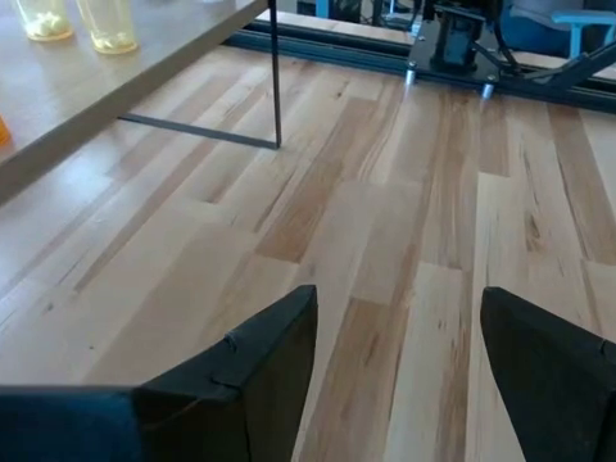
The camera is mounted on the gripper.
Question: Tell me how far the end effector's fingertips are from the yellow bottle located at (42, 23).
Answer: 26.0 cm

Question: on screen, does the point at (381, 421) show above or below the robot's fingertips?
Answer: below

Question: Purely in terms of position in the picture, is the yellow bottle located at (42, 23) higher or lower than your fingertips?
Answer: higher

